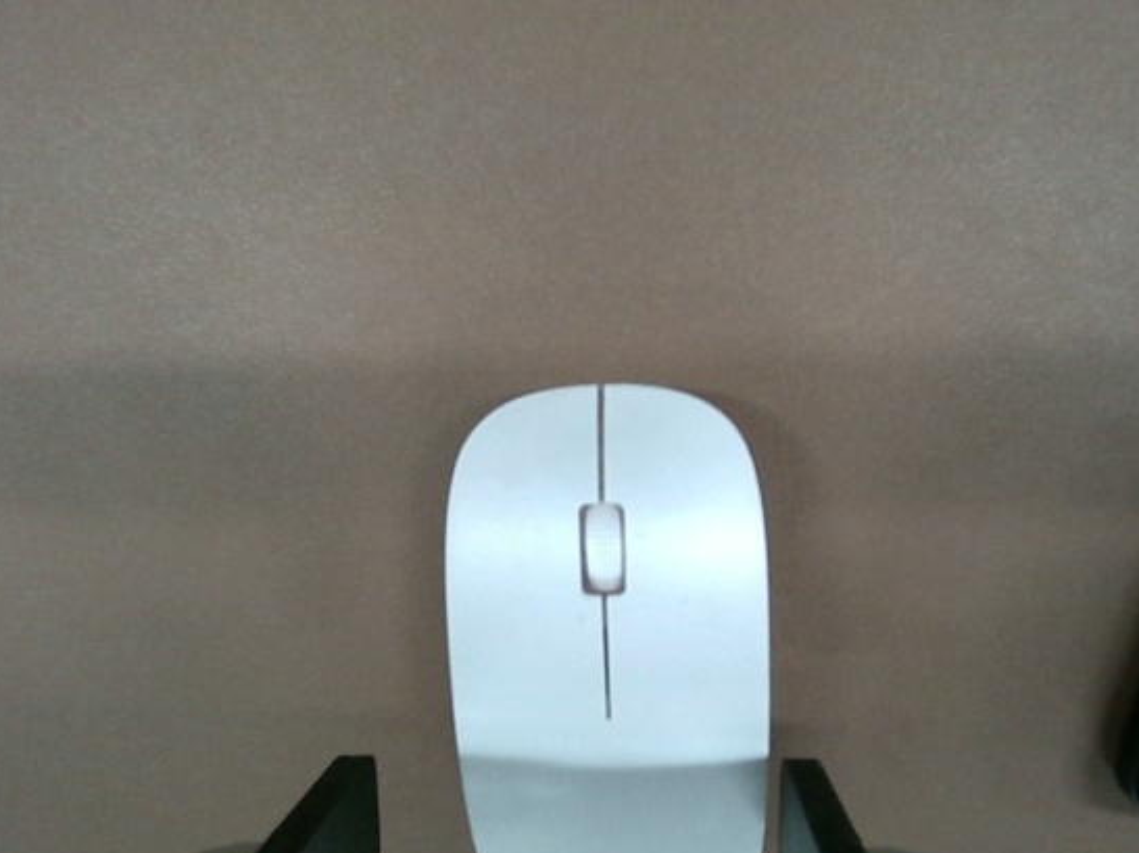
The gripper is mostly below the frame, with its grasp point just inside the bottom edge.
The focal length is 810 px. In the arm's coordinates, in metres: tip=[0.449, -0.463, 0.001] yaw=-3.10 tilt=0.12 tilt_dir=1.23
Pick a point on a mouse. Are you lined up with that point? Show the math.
Mouse: pixel (603, 626)
Spot straight below the gripper: (577, 815)
Error right in the image: about 0.008 m
Error up in the image: about 0.047 m
Image right, in the arm's axes = (cos(yaw), sin(yaw)) = (cos(-3.10), sin(-3.10)) = (-0.999, -0.042)
Image up, in the arm's axes = (-sin(yaw), cos(yaw)) = (0.042, -0.999)
Move = error right * image right + error up * image up = 0.008 * (-0.999, -0.042) + 0.047 * (0.042, -0.999) = (-0.006, -0.047) m
Goal = tip + move = (0.449, -0.463) + (-0.006, -0.047) = (0.443, -0.510) m
Distance to move = sqrt((-0.006)^2 + (-0.047)^2) = 0.047 m
Lined up (within 0.02 m)? 0.047 >= 0.02, so no
